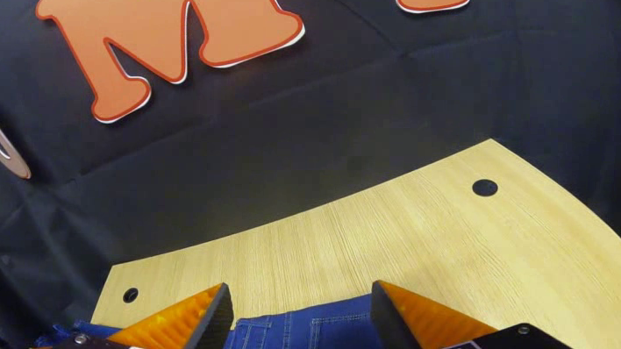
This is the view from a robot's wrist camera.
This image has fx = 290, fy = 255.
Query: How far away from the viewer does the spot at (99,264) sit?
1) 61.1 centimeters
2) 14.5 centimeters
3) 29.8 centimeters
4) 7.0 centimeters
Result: 1) 61.1 centimeters
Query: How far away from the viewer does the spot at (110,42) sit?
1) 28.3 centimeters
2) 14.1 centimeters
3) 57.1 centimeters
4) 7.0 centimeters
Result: 1) 28.3 centimeters
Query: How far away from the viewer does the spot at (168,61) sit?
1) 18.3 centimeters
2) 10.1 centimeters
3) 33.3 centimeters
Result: 3) 33.3 centimeters
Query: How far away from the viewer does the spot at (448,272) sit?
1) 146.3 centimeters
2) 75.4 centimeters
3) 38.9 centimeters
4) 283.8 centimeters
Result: 3) 38.9 centimeters
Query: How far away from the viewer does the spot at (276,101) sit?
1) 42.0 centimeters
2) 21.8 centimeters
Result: 1) 42.0 centimeters
